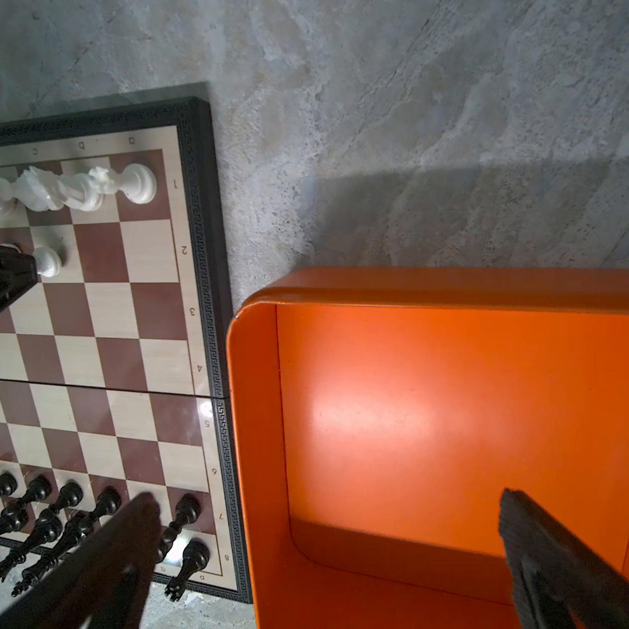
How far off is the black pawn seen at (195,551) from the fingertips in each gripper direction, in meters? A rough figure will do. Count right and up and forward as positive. -0.08, -0.15, 0.08
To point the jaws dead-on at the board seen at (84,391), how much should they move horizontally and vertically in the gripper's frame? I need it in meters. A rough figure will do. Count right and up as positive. -0.15, -0.06
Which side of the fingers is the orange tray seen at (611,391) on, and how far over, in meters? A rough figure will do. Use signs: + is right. 0.13
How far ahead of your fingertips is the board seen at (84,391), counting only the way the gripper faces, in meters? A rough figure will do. 0.12
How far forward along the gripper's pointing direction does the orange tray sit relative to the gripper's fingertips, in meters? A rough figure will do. 0.07
